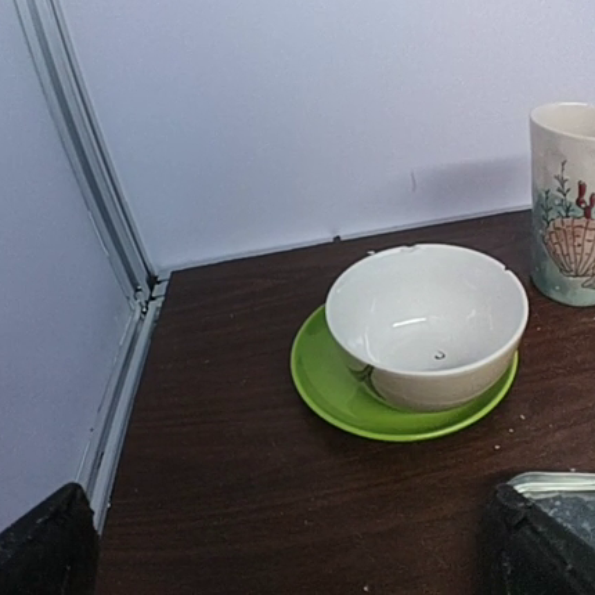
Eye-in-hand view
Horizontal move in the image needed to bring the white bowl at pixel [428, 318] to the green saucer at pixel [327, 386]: left.
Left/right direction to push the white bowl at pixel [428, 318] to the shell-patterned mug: right.
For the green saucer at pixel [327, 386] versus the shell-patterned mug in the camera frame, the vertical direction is down.
